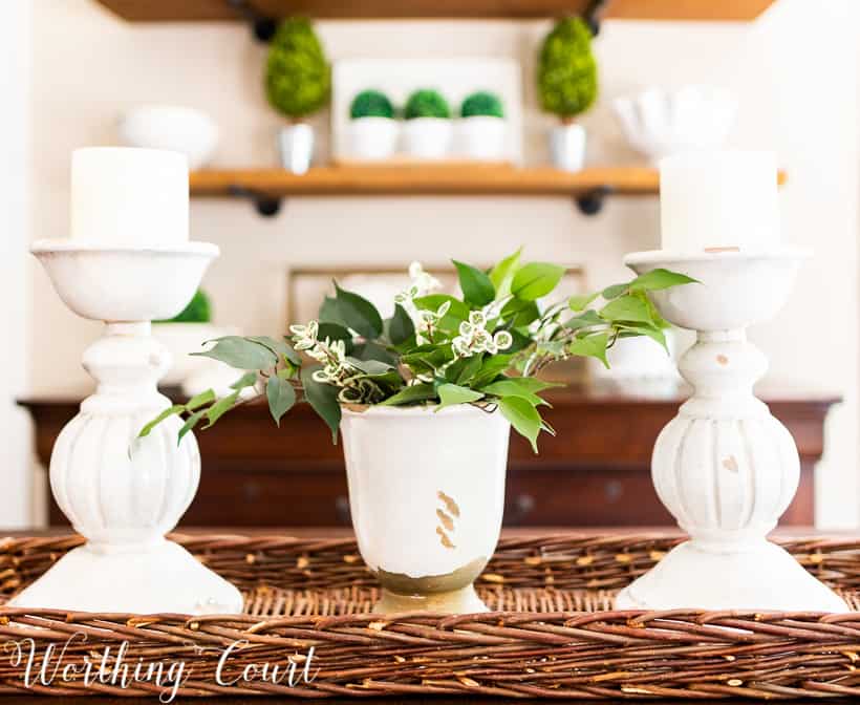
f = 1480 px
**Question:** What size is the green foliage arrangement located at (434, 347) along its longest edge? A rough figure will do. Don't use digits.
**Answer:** sixteen inches

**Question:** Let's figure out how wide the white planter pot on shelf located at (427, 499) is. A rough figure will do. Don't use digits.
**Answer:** four inches

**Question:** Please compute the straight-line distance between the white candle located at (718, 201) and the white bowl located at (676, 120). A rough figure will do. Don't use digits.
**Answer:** sixty inches

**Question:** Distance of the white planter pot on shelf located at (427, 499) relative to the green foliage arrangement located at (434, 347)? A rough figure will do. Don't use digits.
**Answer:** four inches

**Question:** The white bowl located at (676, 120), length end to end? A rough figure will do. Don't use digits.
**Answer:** eight inches

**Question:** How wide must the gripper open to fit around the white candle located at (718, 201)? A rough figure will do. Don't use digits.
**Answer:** three inches

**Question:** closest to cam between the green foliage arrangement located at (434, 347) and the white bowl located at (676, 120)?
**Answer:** the green foliage arrangement

